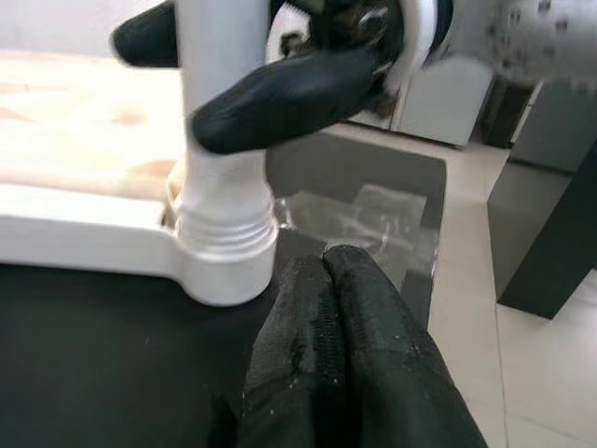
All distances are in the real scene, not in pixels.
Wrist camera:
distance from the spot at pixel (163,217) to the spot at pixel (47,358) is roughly 10.1 cm
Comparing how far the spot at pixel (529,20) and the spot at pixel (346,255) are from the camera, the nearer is the spot at pixel (346,255).
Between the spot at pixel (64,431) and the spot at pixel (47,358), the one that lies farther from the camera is the spot at pixel (47,358).
